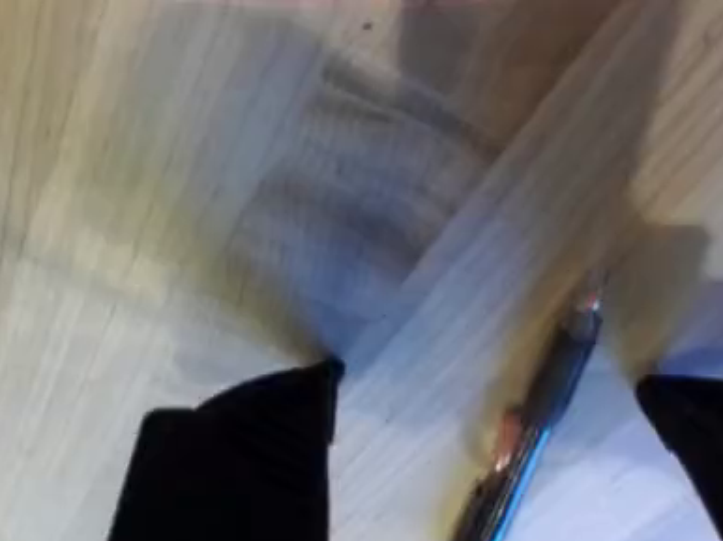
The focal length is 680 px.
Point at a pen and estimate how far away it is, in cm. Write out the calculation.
Location: (531, 420)
Edge pixels: (504, 416), (548, 437)
Span in the image = sqrt((548 - 504)^2 + (437 - 416)^2) = 49 px
True span ≈ 1.5 cm
Distance = focal length * true span / span in the image = 680 * 1.5 / 49 = 20.8 cm
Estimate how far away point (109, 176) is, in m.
0.168
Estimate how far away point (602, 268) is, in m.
0.181
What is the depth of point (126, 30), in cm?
14.7
